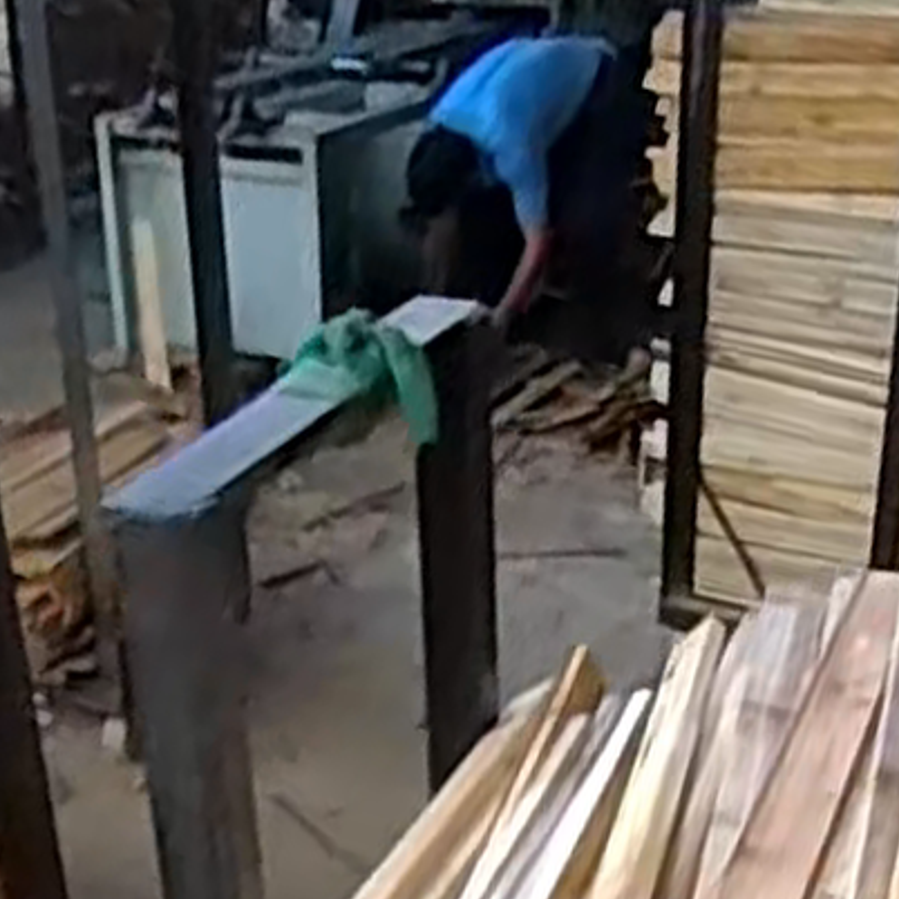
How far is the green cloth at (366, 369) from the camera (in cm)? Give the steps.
Opposite edges: (280, 371), (437, 436)
True span ≈ 10.7 cm
Span in pixels = √((437 − 280)² + (436 − 371)²) = 170 px
Focal length ≈ 1690 px
Distance from the camera = focal length × true span / span in pixels = 1690 × 10.7 / 170 = 106.4 cm
